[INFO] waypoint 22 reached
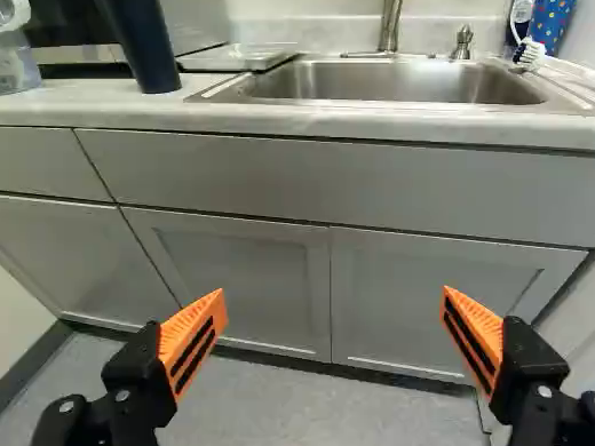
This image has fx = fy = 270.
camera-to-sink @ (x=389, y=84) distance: 74.7 cm
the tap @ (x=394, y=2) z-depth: 64.9 cm
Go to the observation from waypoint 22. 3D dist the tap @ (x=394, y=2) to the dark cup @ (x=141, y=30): 55.5 cm
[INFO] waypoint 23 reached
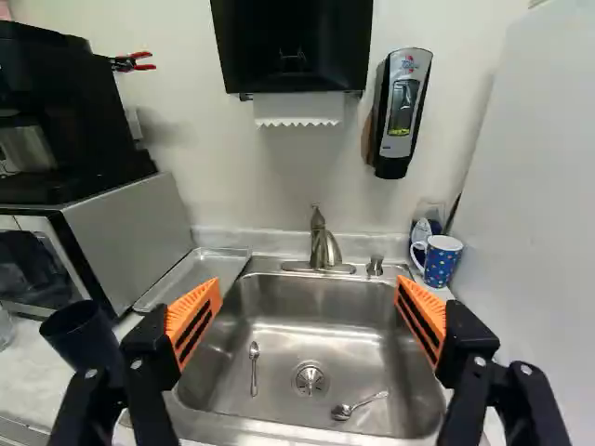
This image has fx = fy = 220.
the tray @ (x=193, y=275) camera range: 75.5 cm
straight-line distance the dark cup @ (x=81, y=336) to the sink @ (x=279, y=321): 53.3 cm
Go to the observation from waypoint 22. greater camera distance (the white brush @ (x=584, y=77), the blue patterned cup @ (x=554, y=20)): The blue patterned cup
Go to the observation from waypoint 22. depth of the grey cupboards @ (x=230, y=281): 71.0 cm
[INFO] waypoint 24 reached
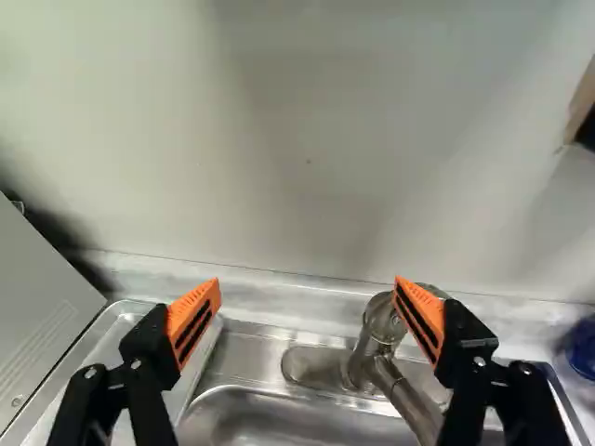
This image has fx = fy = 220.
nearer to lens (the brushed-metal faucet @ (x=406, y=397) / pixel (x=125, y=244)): The brushed-metal faucet @ (x=406, y=397)
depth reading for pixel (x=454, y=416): 8.3 cm
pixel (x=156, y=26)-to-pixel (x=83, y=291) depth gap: 19.0 cm
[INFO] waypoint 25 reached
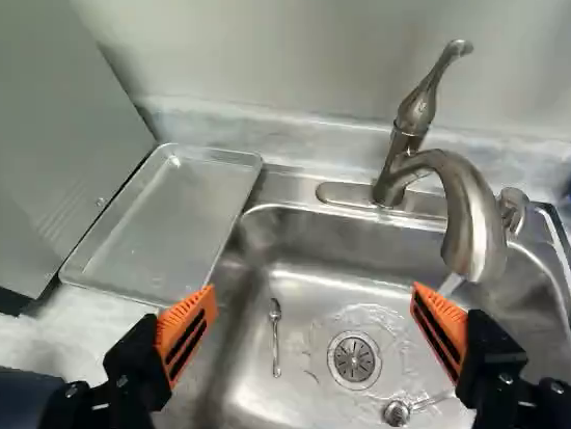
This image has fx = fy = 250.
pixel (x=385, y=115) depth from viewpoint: 44.1 cm
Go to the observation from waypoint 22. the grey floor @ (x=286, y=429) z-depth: 79.2 cm
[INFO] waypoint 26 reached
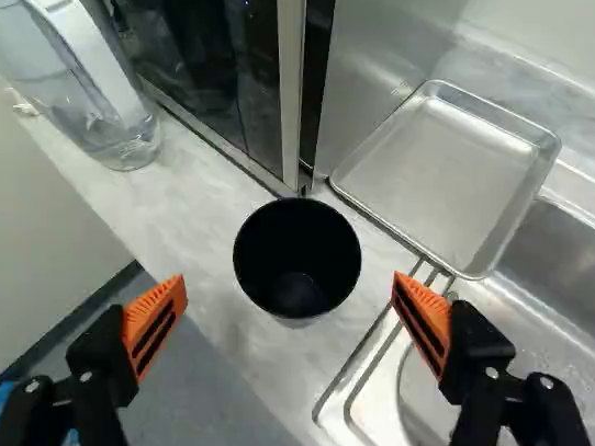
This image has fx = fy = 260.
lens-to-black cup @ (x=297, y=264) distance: 32.1 cm
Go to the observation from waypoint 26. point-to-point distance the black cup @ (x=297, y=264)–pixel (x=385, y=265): 12.2 cm
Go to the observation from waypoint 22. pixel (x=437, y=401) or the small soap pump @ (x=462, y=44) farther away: Pixel (x=437, y=401)
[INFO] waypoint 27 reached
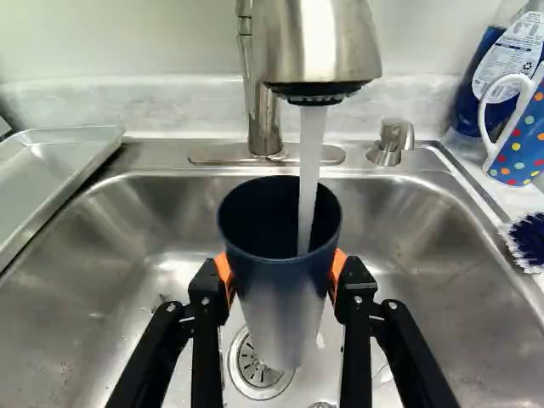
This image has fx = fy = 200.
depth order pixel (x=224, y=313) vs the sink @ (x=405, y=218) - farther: The sink @ (x=405, y=218)
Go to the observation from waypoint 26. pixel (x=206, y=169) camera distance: 42.0 cm
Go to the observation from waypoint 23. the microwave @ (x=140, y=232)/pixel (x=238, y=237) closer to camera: The microwave @ (x=140, y=232)
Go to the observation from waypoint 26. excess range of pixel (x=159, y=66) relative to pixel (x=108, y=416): 25.6 cm
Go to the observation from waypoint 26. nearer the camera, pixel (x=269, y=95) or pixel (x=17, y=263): Pixel (x=269, y=95)
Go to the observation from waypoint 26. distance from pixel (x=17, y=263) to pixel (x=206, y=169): 84.4 cm
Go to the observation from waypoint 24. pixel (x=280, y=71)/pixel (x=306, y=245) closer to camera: Pixel (x=280, y=71)
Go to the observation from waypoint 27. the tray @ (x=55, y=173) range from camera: 29.2 cm
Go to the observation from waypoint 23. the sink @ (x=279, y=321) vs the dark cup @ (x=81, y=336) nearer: The dark cup
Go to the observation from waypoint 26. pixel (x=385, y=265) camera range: 35.3 cm
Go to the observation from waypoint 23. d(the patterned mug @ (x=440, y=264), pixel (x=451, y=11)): 62.0 cm
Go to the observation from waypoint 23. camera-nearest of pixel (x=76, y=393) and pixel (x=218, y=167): Pixel (x=76, y=393)
